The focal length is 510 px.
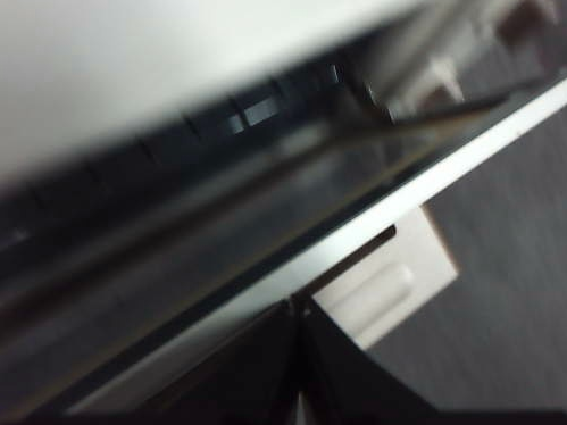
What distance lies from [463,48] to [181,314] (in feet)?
0.625

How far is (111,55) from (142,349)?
0.066m

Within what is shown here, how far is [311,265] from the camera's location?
123 mm

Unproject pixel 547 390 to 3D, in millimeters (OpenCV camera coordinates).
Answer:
(175, 118, 340)

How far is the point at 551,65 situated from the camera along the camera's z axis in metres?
0.399

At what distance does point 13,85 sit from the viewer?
112 millimetres

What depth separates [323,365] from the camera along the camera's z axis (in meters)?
0.094

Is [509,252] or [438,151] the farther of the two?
[509,252]

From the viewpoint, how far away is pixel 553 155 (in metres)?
0.380

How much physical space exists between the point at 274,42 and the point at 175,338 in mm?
73

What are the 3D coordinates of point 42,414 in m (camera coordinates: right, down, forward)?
(-0.049, 0.041, 0.108)

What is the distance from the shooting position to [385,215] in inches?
5.13

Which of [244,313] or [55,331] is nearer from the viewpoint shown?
[244,313]

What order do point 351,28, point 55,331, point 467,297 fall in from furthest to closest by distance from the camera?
1. point 467,297
2. point 55,331
3. point 351,28

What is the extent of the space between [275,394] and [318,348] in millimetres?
15

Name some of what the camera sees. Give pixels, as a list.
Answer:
- handle (388, 289)

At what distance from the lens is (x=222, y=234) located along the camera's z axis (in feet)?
0.925

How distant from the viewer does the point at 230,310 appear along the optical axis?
4.61 inches
